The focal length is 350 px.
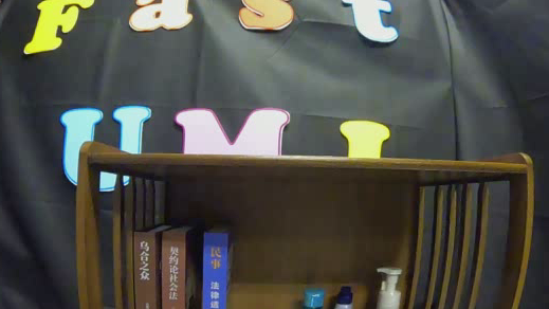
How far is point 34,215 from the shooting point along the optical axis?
79.5 centimetres

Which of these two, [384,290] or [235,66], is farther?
[235,66]

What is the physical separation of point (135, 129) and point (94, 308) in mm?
609

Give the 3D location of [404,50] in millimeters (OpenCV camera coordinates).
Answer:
(381, -351, 920)

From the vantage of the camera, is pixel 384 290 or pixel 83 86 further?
pixel 83 86

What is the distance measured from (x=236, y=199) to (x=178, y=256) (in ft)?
0.678

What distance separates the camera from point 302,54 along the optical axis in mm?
896

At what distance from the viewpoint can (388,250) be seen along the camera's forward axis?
2.103 feet

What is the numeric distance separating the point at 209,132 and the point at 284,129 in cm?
18.2

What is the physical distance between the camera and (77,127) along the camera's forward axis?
84.6cm

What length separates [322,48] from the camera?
90.3cm

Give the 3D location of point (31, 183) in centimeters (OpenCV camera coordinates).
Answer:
(-68.3, 7.8, 80.4)

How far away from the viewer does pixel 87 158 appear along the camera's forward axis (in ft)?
1.159

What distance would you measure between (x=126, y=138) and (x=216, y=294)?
1.837ft

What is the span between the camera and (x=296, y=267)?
63.0cm

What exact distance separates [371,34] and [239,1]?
390 millimetres

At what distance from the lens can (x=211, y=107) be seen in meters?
0.858

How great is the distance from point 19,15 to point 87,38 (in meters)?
0.381

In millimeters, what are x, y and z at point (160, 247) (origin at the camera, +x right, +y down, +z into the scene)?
(-165, 153, 467)

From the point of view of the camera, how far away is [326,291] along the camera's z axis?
0.623 meters

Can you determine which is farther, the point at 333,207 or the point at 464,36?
the point at 464,36
